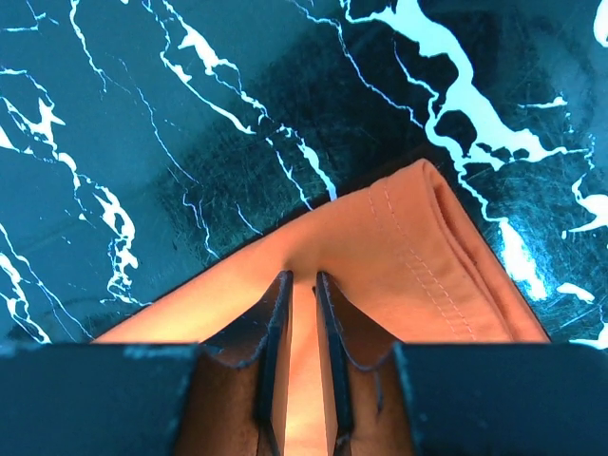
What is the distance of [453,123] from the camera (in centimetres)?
11.3

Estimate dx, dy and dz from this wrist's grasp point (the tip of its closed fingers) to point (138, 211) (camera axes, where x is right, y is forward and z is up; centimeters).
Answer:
(-7.6, 2.1, 2.9)

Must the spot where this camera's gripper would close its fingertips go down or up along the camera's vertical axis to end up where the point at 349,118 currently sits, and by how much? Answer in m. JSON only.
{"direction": "up", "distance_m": 0.057}

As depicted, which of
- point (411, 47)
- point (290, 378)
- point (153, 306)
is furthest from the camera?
point (153, 306)

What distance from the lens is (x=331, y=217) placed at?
0.436 ft

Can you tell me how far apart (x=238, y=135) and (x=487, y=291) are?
0.104 meters

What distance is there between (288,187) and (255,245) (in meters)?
0.029

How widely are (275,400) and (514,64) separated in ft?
0.351

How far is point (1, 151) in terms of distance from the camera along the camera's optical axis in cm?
18.2

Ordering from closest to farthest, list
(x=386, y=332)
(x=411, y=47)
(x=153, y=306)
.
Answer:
(x=386, y=332), (x=411, y=47), (x=153, y=306)

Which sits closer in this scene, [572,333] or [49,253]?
[572,333]

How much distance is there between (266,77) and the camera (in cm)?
12.5

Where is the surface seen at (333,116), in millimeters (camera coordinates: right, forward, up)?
(9, 124, 38)

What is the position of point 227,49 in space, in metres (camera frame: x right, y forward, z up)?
(-0.027, 0.125, 0.062)

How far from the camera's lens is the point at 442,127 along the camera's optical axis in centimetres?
11.4

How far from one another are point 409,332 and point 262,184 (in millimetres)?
80

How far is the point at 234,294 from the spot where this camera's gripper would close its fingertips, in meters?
0.034

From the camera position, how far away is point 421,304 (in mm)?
135

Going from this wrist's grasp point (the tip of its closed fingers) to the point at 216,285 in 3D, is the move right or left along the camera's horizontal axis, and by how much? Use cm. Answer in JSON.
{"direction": "left", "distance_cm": 3.9}

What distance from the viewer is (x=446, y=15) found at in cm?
10.2

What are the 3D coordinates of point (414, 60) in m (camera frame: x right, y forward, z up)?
(0.032, 0.109, 0.051)

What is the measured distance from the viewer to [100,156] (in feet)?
0.536

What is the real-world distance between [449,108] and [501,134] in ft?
0.056

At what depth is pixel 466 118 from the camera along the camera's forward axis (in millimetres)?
111

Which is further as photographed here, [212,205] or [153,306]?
[153,306]

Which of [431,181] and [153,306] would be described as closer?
[431,181]

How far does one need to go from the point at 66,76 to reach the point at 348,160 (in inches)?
4.78
